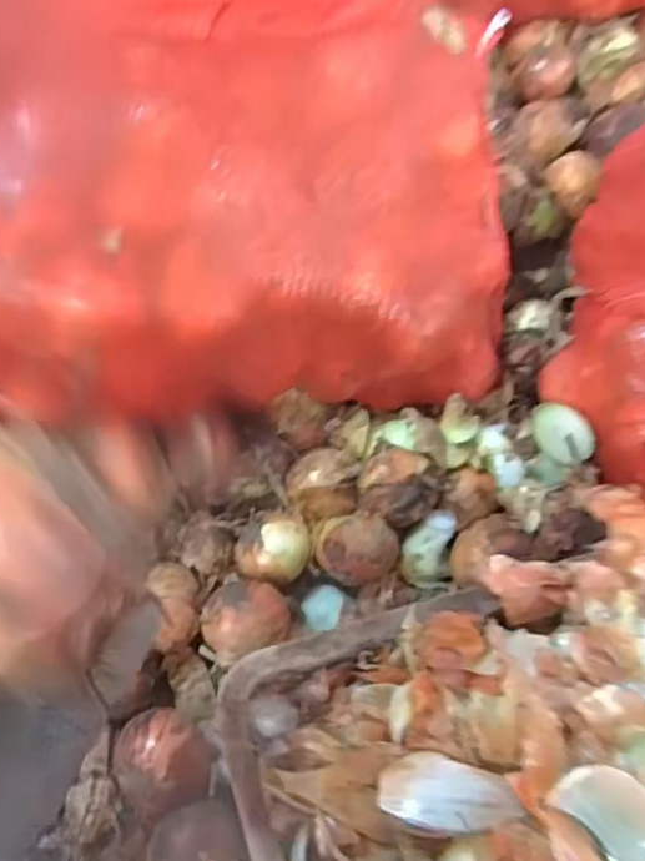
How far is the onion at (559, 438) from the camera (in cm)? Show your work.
Opposite edges: (531, 434), (594, 434)
Actual span ≈ 6.3 cm
Span in the image = 594 - 531 = 63 px
Focal length ≈ 750 px
Depth = focal length · actual span / span in the image = 750 · 6.3 / 63 = 75.0 cm
